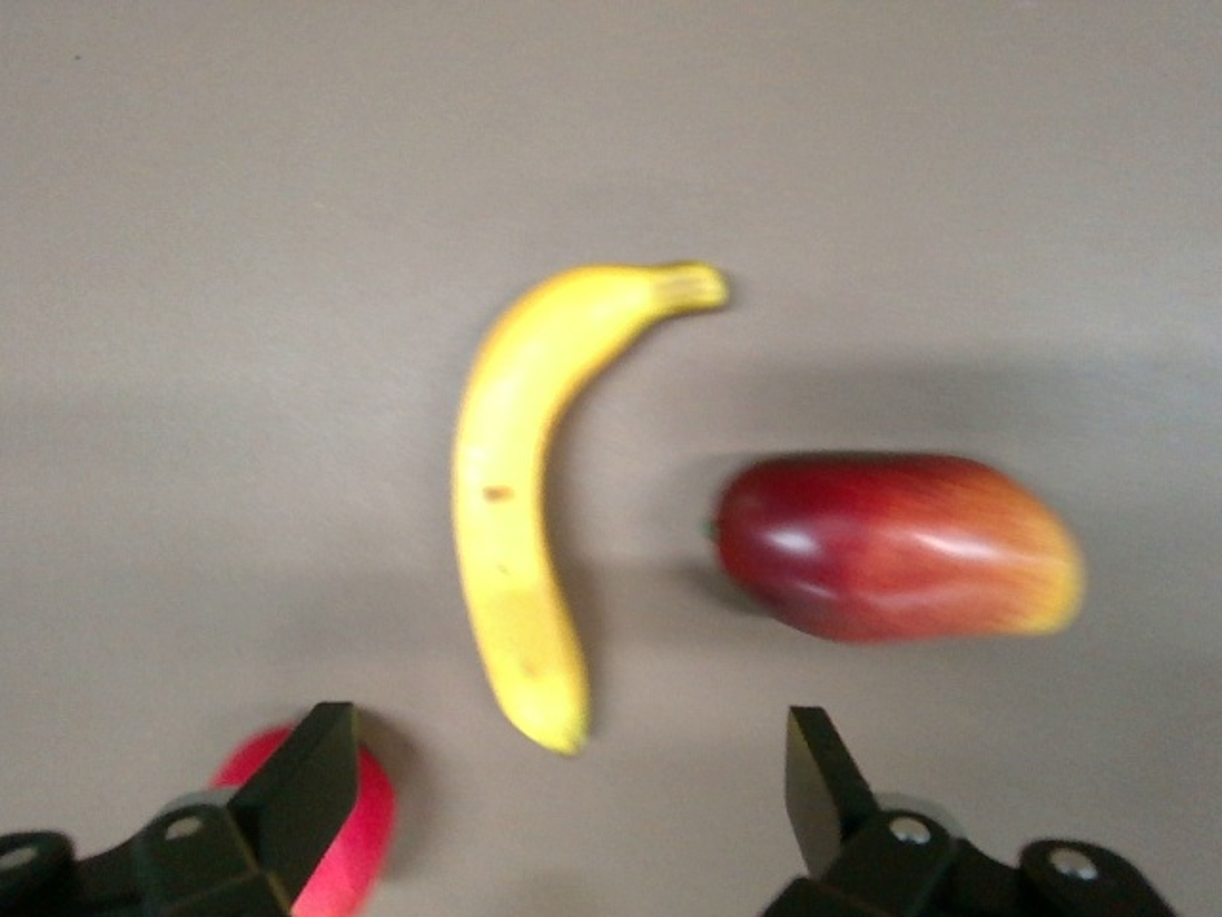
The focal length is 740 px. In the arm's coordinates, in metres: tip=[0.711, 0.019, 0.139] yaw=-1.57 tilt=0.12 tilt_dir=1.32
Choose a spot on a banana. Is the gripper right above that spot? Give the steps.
Banana: pixel (510, 499)
Spot straight below the gripper: (632, 602)
Offset right in the image ≈ -0.039 m
Offset up in the image ≈ 0.045 m
Image right, in the arm's axes = (cos(yaw), sin(yaw)) = (cos(-1.57), sin(-1.57)) = (0.001, -1.000)
Image up, in the arm's axes = (-sin(yaw), cos(yaw)) = (1.000, 0.001)
Move = offset right × image right + offset up × image up = -0.039 × (0.001, -1.000) + 0.045 × (1.000, 0.001) = (0.045, 0.039) m
Goal = tip + move = (0.711, 0.019) + (0.045, 0.039) = (0.756, 0.058) m
Length of the move = √(0.045² + 0.039²) = 0.060 m
Lined up (within 0.02 m)? 0.060 ≥ 0.02, so no
